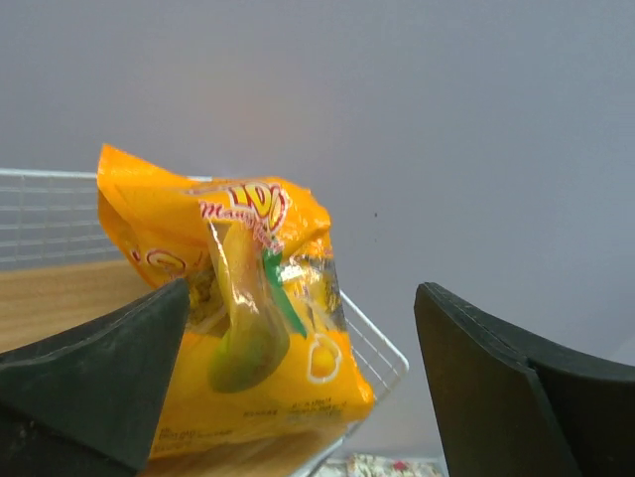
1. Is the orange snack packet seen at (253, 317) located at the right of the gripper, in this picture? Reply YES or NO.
NO
